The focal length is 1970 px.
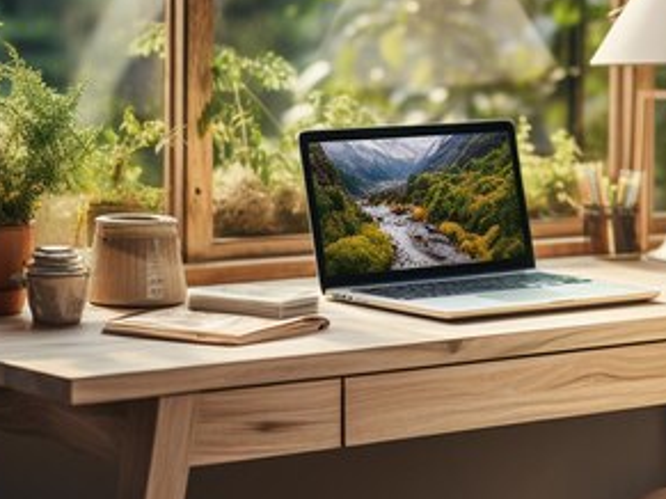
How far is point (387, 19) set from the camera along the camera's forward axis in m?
3.63

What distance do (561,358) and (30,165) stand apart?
82cm

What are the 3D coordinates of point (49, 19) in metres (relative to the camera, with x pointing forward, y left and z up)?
(3.29, 0.47, 0.38)

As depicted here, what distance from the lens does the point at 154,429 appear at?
2483 mm

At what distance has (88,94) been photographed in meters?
3.31

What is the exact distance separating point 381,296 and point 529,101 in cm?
96

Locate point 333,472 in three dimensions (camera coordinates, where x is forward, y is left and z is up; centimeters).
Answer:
(338, 0, -38)

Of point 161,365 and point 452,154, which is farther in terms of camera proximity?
point 452,154

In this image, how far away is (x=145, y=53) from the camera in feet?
11.0

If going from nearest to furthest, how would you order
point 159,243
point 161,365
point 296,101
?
point 161,365 → point 159,243 → point 296,101

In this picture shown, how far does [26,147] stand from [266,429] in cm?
62

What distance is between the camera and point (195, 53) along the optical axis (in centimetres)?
336

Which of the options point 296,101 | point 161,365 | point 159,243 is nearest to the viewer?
point 161,365

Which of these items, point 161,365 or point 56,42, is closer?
point 161,365

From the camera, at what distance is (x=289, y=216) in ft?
11.6

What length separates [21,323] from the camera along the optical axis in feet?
9.34

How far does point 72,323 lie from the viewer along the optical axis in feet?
9.27

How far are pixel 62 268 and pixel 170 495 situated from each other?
18.3 inches

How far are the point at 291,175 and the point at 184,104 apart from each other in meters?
0.28

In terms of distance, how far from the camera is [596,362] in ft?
9.43

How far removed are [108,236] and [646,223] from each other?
1.24 meters

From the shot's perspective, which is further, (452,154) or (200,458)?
(452,154)

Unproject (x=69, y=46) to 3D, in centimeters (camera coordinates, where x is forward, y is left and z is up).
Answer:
(330, 44, 34)
